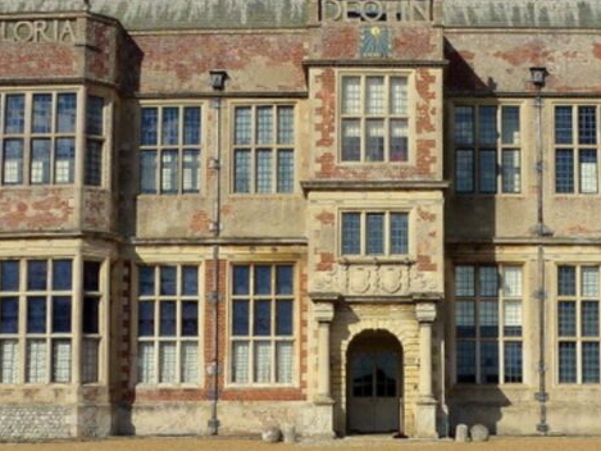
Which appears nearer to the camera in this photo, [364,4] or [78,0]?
[364,4]

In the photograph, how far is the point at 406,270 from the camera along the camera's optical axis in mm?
26816

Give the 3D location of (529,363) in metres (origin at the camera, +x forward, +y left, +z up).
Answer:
(28.15, -5.08, -3.06)

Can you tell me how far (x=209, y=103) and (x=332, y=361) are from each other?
6.63m

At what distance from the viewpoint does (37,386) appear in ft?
89.7

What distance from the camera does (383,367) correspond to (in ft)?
92.9

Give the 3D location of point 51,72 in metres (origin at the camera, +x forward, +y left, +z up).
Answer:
(28.00, 5.36, 3.31)

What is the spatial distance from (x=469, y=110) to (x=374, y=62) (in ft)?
9.44

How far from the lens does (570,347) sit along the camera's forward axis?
2821 centimetres

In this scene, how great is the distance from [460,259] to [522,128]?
3301mm

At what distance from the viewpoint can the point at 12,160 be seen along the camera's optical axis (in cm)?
2808

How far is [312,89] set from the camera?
2755cm

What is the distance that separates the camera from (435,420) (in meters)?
26.3

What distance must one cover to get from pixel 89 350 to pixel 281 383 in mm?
4204

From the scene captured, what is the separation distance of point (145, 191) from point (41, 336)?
4005 millimetres

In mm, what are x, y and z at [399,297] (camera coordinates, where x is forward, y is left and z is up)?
(26740, -2068, -1518)

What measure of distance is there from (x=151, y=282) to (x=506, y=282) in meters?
7.94

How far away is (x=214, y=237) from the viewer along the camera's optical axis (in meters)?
28.6

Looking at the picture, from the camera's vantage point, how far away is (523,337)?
92.6ft
